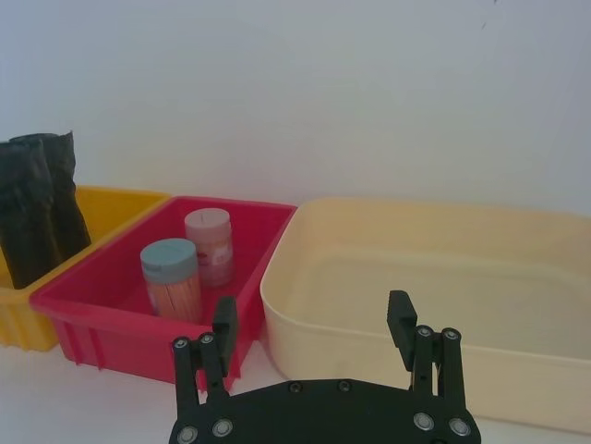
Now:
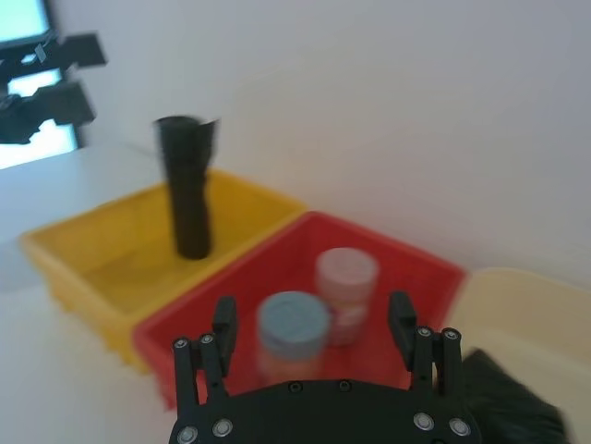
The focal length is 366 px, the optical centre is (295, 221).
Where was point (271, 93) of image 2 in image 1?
[119, 110]
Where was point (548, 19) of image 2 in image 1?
[301, 26]
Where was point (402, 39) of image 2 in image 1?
[212, 50]
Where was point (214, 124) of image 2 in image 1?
[70, 135]
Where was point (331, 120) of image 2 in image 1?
[176, 123]
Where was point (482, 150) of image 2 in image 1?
[289, 121]
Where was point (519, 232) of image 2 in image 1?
[331, 175]
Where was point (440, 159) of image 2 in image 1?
[265, 135]
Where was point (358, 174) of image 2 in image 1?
[209, 162]
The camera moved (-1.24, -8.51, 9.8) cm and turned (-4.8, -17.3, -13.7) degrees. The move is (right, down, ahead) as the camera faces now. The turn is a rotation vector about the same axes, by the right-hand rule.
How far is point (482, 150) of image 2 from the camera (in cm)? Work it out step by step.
Match in image 1: (289, 121)
Lens distortion: small
Without the rotation = (289, 121) rotated by (4.8, 17.3, 13.7) degrees = (433, 96)
Shift in y = 96 - 150 = -54 px
Pixels from centre = 96 - 221 = -125 px
Depth = (focal length * move down - pixels from centre * move ahead) / shift = (366 * (-8.51) - (-125) * 9.8) / (-54) = (-3114.66 - (-1225)) / (-54) = -1889.66 / (-54) = 35.0 cm
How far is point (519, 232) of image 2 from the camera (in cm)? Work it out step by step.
Match in image 1: (331, 175)
Lens distortion: small
Without the rotation = (331, 175) rotated by (4.8, 17.3, 13.7) degrees = (465, 163)
Shift in y = 163 - 232 = -69 px
Pixels from centre = 163 - 221 = -58 px
Depth = (focal length * move down - pixels from centre * move ahead) / shift = (366 * (-8.51) - (-58) * 9.8) / (-69) = (-3114.66 - (-568.4)) / (-69) = -2546.26 / (-69) = 36.9 cm
